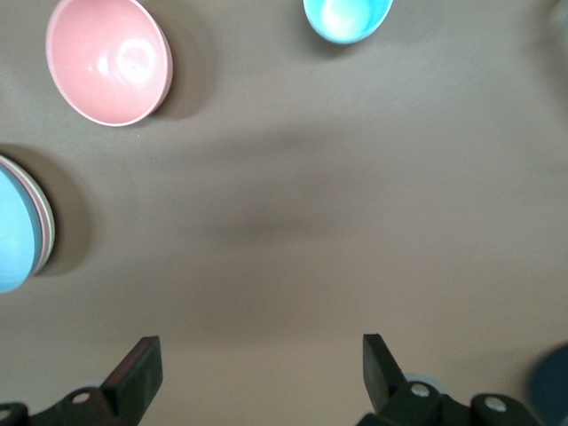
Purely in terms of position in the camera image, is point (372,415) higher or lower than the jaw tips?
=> Lower
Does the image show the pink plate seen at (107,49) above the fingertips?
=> Yes
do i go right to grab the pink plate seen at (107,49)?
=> No
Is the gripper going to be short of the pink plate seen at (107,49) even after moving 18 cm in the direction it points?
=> Yes
